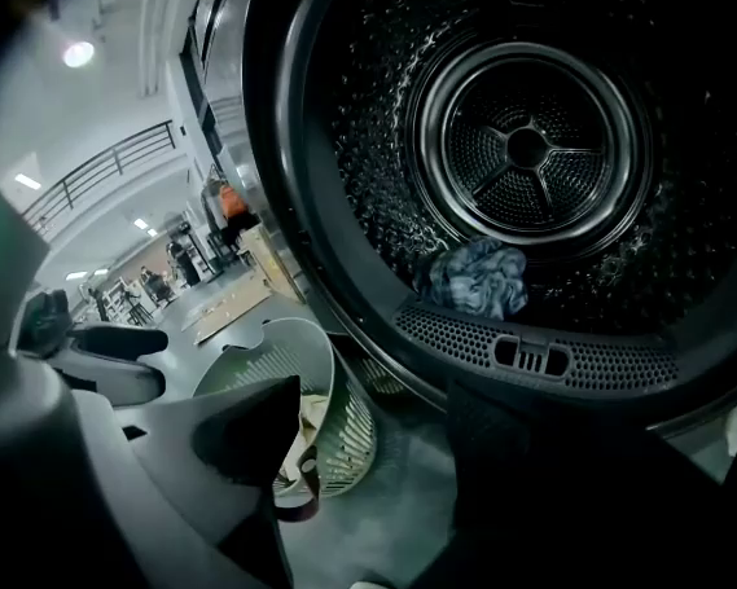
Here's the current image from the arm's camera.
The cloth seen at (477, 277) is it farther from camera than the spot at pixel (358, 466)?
no

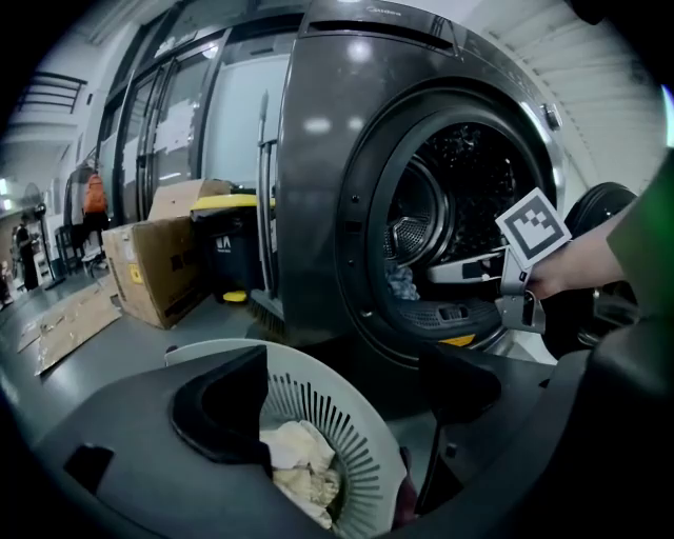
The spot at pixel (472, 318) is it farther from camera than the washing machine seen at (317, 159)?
yes

